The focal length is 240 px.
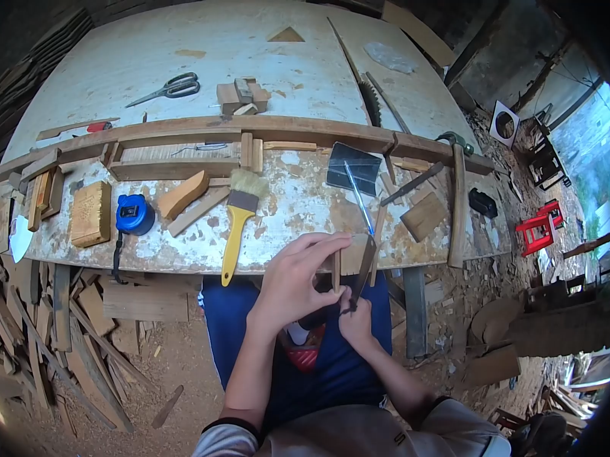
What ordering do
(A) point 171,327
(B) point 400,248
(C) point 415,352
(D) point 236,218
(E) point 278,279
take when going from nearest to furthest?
(E) point 278,279
(D) point 236,218
(B) point 400,248
(C) point 415,352
(A) point 171,327

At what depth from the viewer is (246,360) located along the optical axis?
311mm

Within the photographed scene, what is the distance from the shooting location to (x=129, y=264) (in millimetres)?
291

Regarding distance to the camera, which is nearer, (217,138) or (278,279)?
(278,279)

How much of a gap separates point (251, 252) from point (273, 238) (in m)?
0.040

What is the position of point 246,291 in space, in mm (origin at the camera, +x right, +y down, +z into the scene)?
(-106, 116, 410)

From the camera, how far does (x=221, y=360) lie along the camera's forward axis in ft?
1.363

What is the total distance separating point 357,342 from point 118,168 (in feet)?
1.792

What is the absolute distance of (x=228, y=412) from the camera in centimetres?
31.8

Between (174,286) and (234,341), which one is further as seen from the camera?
(174,286)

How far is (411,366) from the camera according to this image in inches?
43.07

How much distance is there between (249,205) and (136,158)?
0.229 meters

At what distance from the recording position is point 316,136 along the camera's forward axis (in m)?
0.403

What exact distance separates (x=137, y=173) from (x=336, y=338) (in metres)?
0.562

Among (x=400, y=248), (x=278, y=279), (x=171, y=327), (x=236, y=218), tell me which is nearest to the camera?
(x=278, y=279)

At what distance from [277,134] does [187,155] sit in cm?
16.0

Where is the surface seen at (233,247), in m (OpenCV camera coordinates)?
(-0.102, 0.028, 0.326)

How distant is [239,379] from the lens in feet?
1.046

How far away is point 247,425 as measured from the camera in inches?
11.42

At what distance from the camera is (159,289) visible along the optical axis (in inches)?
35.09

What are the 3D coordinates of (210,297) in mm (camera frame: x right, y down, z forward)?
(-187, 137, 426)

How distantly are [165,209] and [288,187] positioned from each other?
0.657 ft

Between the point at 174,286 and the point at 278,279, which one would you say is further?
the point at 174,286
